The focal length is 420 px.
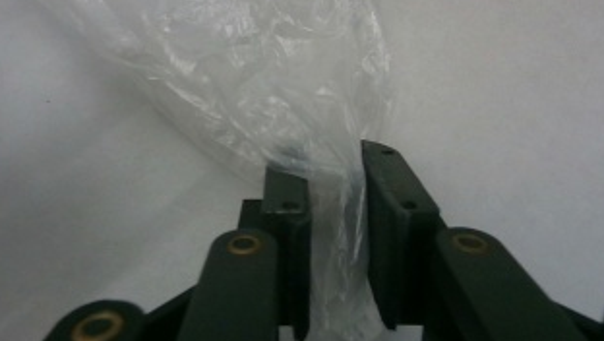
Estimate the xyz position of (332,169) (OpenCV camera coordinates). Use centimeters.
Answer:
(0.7, 0.0, 9.4)

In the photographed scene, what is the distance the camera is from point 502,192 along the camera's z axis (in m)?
0.116

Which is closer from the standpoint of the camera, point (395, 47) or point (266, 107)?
point (266, 107)

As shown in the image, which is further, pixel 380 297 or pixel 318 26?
pixel 318 26

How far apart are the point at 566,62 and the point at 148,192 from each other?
128mm

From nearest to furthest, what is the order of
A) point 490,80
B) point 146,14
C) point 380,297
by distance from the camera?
point 380,297, point 146,14, point 490,80

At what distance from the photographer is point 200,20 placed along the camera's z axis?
0.332ft

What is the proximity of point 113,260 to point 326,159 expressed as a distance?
6.2 centimetres

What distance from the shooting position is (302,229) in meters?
0.075

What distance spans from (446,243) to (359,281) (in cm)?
2.7

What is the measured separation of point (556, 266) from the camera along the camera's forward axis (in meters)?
0.112

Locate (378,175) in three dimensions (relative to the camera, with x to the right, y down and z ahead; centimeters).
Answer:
(1.5, 0.1, 8.3)

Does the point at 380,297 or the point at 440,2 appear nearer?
the point at 380,297

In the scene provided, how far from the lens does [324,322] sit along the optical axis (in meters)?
0.090

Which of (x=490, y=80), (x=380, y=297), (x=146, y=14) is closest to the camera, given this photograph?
(x=380, y=297)

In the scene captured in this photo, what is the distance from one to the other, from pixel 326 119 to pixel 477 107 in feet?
0.169

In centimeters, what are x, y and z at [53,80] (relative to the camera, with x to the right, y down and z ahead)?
(-7.3, -2.6, 12.0)

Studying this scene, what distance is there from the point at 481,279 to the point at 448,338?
1.1 cm

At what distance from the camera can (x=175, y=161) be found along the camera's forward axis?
115mm

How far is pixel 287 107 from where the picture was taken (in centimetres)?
9.8

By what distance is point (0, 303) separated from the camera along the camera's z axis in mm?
106

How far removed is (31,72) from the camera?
0.393ft
